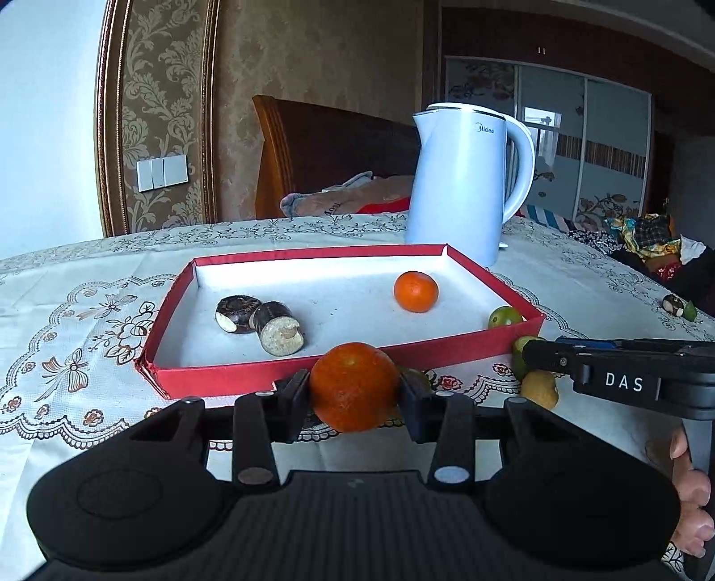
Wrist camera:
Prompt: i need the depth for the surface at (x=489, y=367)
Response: 255 millimeters

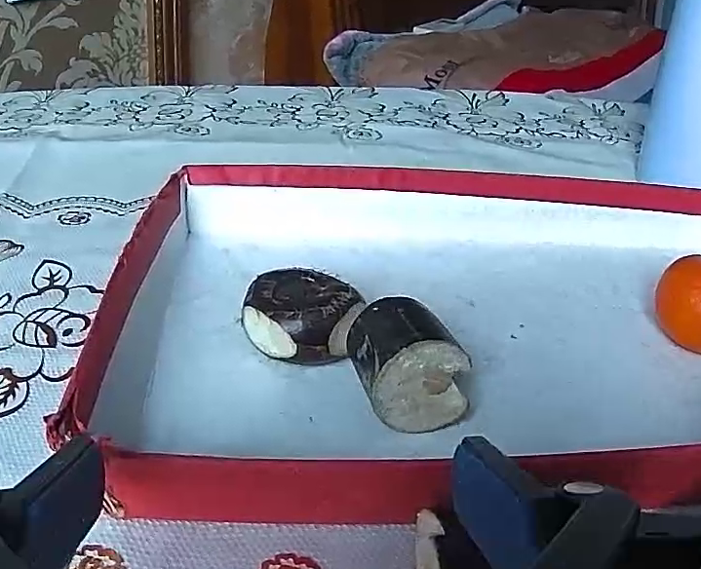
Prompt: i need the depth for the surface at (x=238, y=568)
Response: 184 millimeters

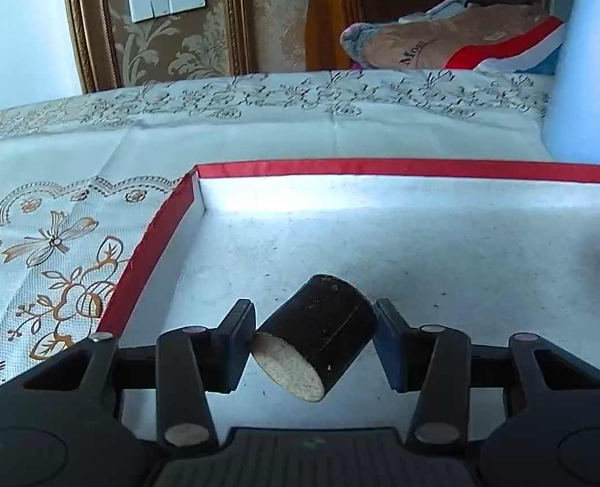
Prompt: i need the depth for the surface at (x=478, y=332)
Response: 196 millimeters

